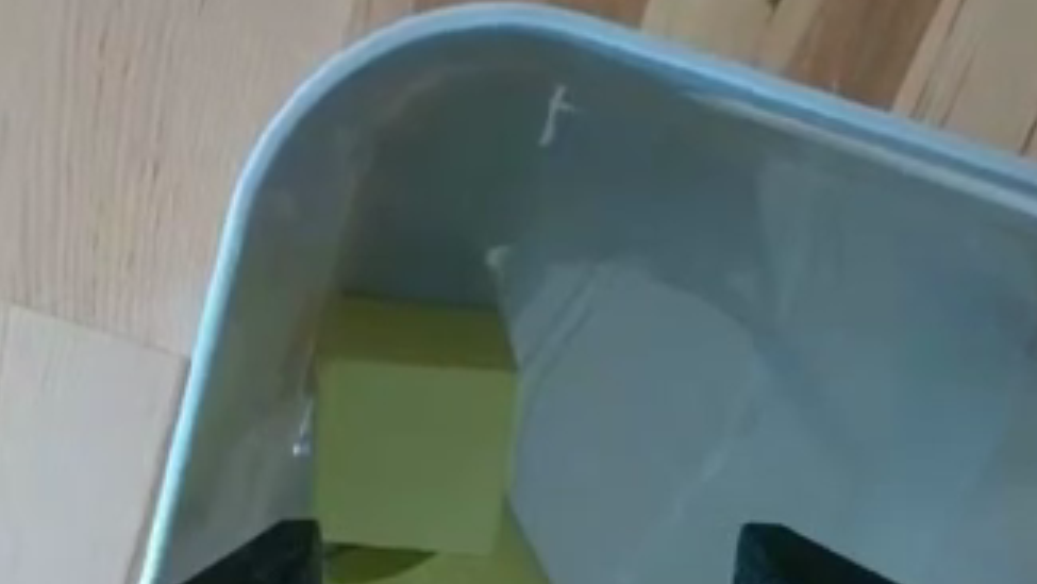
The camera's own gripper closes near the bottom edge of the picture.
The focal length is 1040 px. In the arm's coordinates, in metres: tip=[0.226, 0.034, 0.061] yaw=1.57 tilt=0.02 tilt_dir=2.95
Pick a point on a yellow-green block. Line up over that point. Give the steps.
Yellow-green block: pixel (416, 368)
Spot straight below the gripper: (524, 434)
Error right in the picture ≈ -0.016 m
Error up in the picture ≈ 0.010 m
Picture right, in the arm's axes = (cos(yaw), sin(yaw)) = (cos(1.57), sin(1.57)) = (0.001, 1.000)
Picture up, in the arm's axes = (-sin(yaw), cos(yaw)) = (-1.000, 0.001)
Move = error right × picture right + error up × picture up = -0.016 × (0.001, 1.000) + 0.010 × (-1.000, 0.001) = (-0.010, -0.016) m
New position = tip + move = (0.226, 0.034) + (-0.010, -0.016) = (0.216, 0.018) m
Length of the move = √((-0.010)² + (-0.016)²) = 0.019 m
Already lined up (within 0.02 m)? 0.019 < 0.02, so yes
